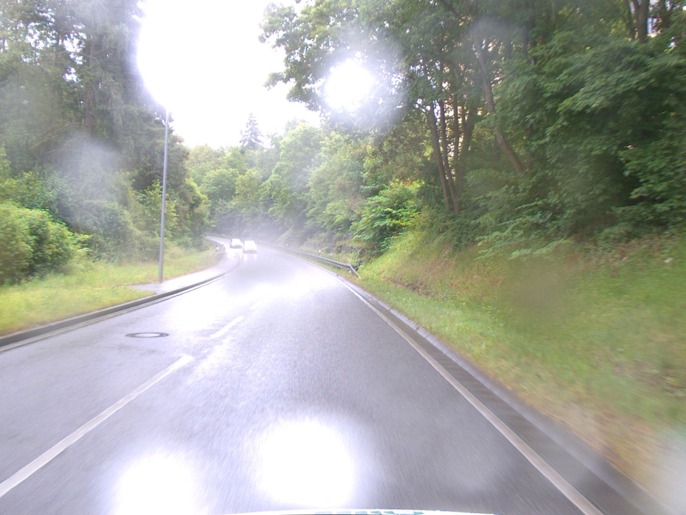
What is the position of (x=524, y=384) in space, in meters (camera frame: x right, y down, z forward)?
(2.03, 1.35, 7.78)

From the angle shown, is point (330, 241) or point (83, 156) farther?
point (330, 241)

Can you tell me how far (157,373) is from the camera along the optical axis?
8684 millimetres

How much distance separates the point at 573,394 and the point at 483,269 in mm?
17169

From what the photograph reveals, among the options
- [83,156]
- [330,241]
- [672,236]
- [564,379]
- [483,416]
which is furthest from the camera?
[330,241]

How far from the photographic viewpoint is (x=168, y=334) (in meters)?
12.6

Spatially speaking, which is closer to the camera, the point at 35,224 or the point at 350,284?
the point at 35,224

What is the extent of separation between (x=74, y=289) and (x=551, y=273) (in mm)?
12973

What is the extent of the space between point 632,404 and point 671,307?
5732 mm

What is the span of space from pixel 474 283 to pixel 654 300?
434 inches

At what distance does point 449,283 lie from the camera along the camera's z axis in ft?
82.8

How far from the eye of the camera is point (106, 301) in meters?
16.8

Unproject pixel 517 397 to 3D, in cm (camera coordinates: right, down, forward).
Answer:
(187, 143, 745)

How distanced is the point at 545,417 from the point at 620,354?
4215 millimetres

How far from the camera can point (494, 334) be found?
1104 centimetres

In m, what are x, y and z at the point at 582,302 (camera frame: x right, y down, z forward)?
(4.92, 0.88, 14.34)

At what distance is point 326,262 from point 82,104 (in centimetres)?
2218

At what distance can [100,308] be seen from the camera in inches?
626

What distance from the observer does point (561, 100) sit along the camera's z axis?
16473 millimetres

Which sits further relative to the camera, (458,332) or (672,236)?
(672,236)

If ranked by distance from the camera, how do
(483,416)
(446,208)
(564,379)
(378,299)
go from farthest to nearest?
1. (446,208)
2. (378,299)
3. (564,379)
4. (483,416)

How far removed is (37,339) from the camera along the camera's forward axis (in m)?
11.6

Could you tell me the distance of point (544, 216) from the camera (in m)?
18.6
